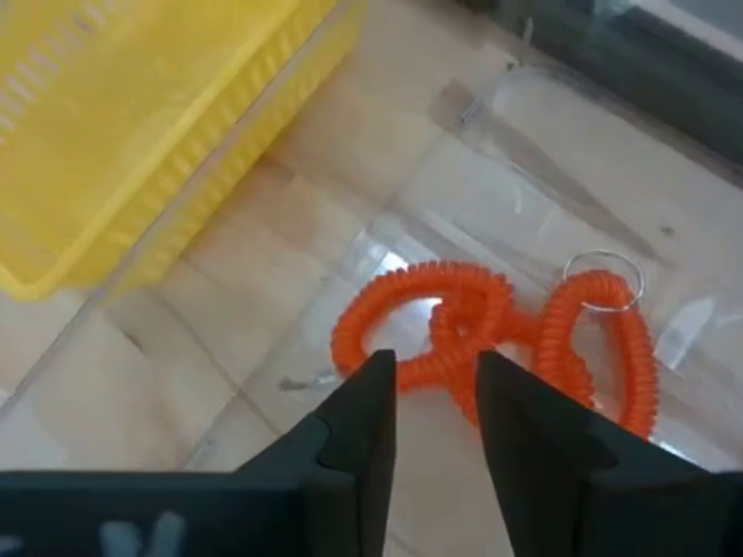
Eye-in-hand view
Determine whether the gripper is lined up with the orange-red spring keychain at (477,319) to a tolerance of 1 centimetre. No.
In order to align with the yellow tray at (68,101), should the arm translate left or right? left
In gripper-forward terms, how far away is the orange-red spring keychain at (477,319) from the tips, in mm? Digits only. 56
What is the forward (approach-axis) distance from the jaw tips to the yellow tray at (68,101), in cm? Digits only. 12.3
